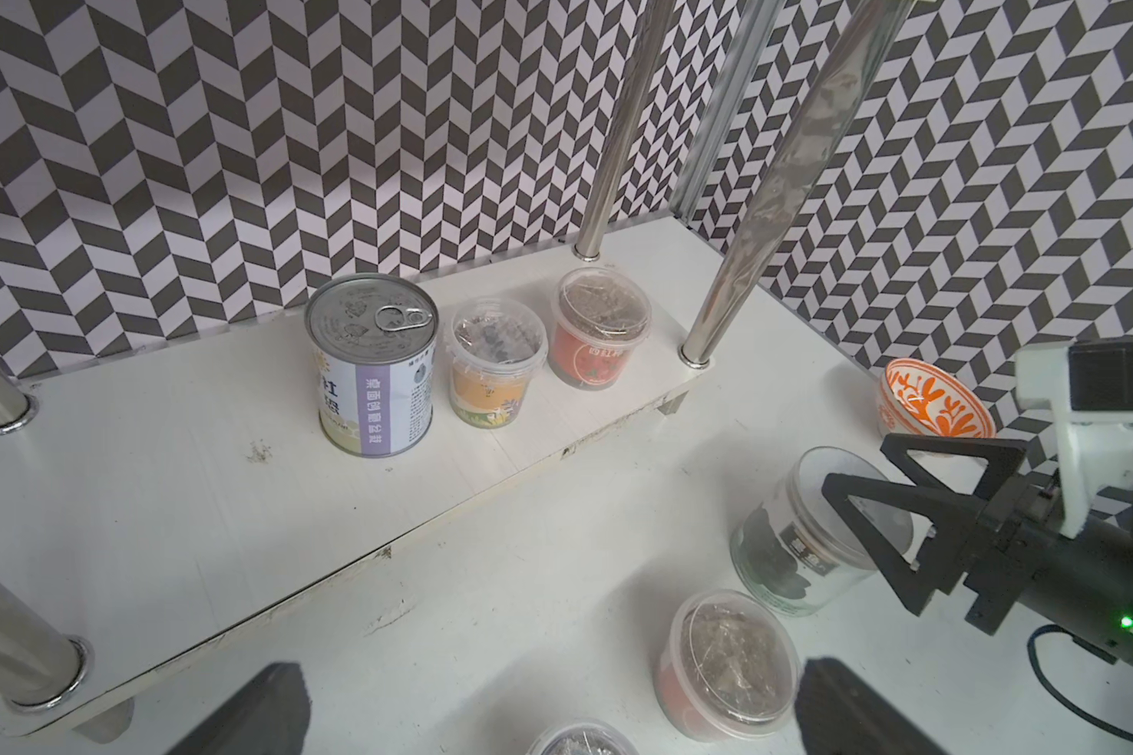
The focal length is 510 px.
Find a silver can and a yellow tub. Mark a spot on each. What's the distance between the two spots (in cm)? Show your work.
Silver can: at (371, 366), depth ~ 28.2 cm
Yellow tub: at (495, 362), depth ~ 33.1 cm
Gap across the image ~ 6.6 cm
Depth gap = 33.1 - 28.2 = 4.9 cm
Straight-line distance = sqrt(gap across the image**2 + depth gap**2) = sqrt(6.6**2 + 4.9**2) = 8.2 cm
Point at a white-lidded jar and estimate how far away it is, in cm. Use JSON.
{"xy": [807, 533], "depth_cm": 35.2}
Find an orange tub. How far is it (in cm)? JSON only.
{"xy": [599, 326], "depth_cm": 37.5}
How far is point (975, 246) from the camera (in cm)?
58.0
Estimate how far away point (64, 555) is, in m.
0.26
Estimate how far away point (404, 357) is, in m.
0.29
